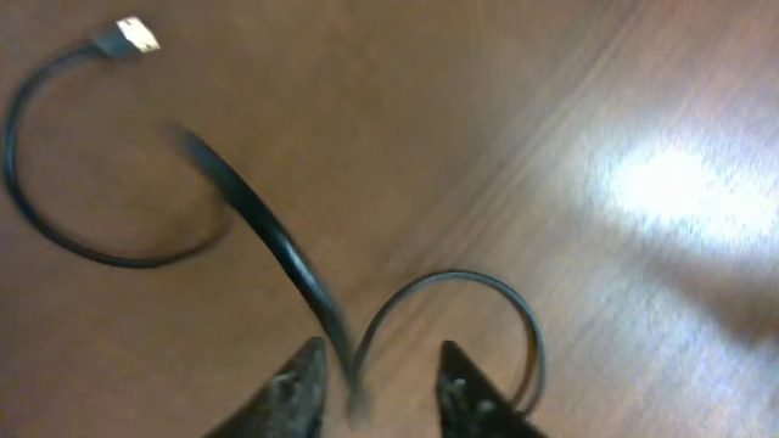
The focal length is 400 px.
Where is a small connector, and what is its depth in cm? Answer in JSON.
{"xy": [128, 40], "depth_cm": 25.2}
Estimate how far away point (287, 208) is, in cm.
26.2
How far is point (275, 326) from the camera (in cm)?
25.9
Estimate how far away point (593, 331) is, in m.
0.289
